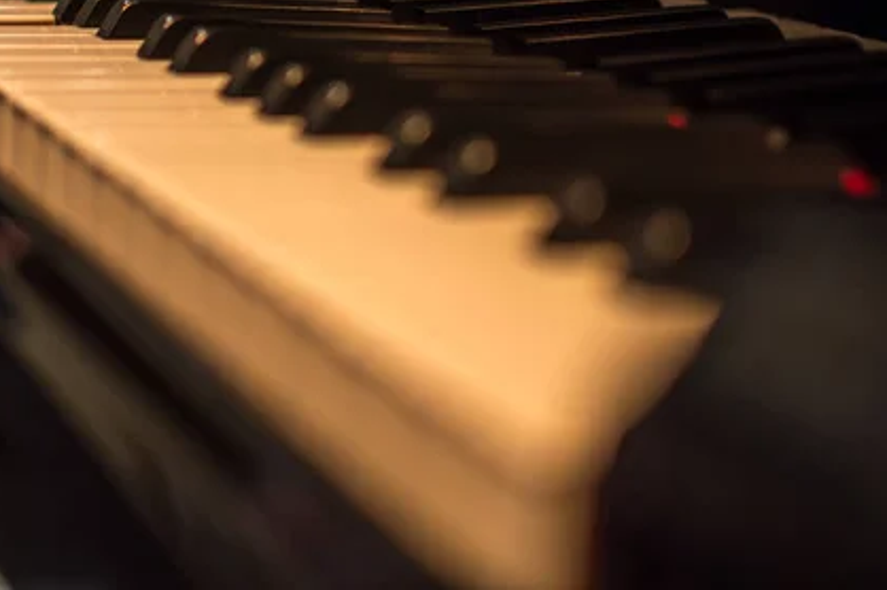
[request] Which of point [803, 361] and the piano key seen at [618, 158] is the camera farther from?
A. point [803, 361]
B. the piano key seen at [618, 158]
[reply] B.
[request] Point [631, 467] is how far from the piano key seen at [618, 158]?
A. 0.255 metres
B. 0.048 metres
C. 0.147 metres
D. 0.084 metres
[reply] C.
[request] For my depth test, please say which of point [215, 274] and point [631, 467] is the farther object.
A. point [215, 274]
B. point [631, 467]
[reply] A.
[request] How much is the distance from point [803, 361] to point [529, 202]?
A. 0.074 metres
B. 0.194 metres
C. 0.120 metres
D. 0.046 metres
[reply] C.
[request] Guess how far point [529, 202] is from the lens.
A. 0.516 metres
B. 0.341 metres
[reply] A.
